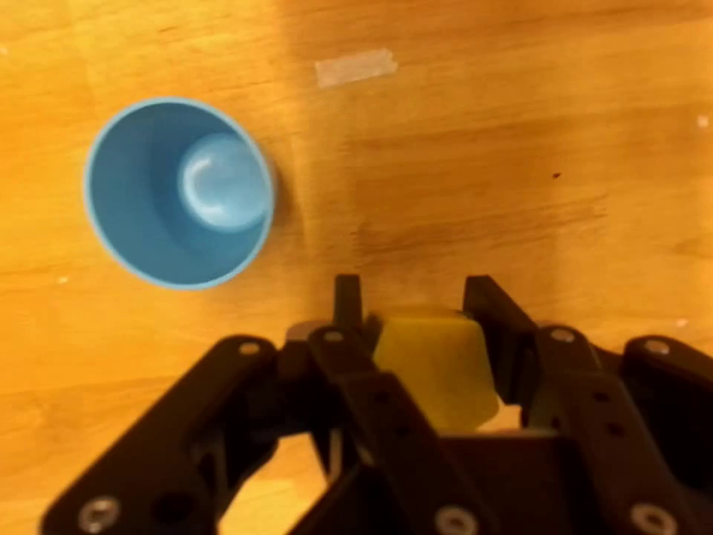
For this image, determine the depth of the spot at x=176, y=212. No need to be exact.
It's roughly 29 cm from the lens.
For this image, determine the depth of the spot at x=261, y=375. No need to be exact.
It's roughly 11 cm from the lens.
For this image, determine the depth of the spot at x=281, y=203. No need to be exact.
It's roughly 30 cm from the lens.
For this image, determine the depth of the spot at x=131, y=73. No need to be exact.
It's roughly 29 cm from the lens.
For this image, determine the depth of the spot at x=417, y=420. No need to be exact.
It's roughly 9 cm from the lens.
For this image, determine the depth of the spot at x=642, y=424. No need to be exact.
It's roughly 9 cm from the lens.
